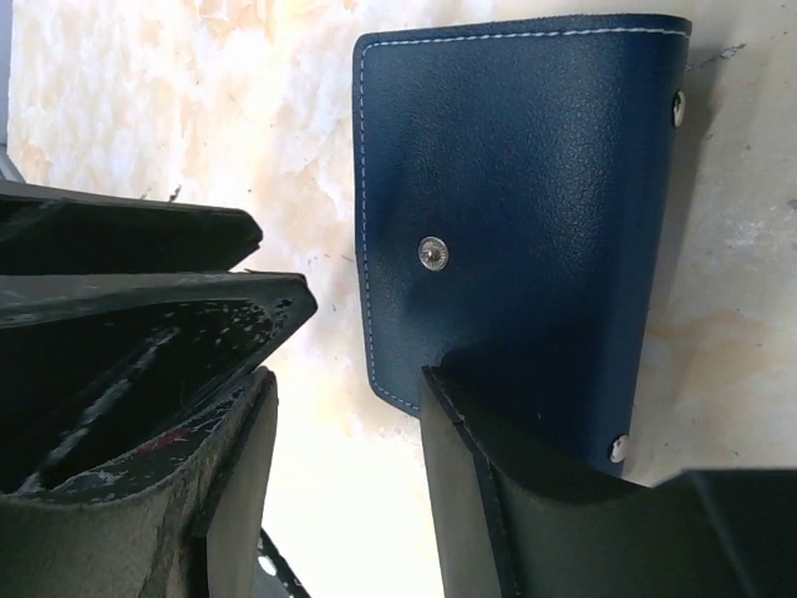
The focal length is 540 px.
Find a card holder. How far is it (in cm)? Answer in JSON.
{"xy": [517, 112], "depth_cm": 11.1}
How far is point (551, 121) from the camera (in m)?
0.11
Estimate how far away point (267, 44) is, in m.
0.21
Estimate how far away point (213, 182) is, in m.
0.25
